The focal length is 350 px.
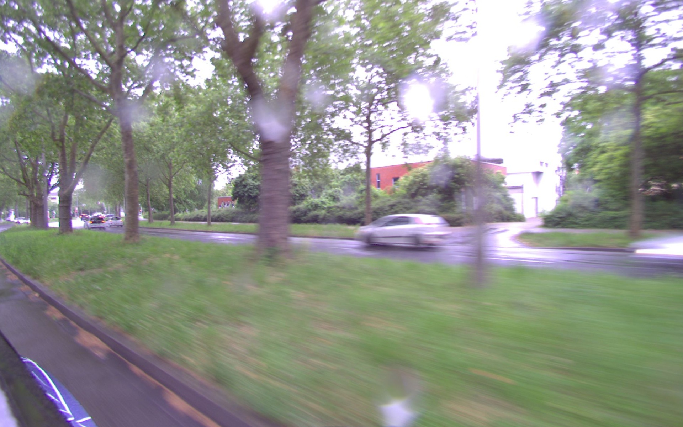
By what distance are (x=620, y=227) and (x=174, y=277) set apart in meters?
21.2

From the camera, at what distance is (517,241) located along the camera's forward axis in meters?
17.4

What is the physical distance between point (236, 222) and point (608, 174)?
128ft

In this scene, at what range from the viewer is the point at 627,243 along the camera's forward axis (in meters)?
13.3

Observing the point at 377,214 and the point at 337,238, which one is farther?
the point at 377,214

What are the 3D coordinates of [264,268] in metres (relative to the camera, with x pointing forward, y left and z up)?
(6.98, 1.41, -1.08)

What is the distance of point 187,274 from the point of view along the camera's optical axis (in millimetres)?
7822

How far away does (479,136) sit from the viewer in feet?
15.4

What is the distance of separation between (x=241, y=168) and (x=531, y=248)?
29.9 meters

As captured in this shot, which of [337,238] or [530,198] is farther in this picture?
[530,198]

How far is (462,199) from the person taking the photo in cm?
2434

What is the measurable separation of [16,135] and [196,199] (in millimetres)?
56258

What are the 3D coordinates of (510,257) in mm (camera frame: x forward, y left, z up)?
(13140, -6460, -1638)

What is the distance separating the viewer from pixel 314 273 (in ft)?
23.7

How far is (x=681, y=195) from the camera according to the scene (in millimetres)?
25030

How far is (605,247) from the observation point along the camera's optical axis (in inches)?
531

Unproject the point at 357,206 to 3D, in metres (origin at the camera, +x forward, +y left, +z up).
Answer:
(33.74, -2.02, 0.54)

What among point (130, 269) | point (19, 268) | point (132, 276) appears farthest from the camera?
point (19, 268)

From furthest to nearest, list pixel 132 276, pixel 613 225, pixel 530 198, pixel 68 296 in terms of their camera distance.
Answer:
1. pixel 530 198
2. pixel 613 225
3. pixel 132 276
4. pixel 68 296

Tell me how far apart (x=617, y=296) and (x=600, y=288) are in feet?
0.79

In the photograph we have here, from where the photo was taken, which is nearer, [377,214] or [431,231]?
[431,231]

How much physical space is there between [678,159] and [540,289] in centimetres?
1985

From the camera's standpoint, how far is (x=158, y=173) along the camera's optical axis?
44.9 metres
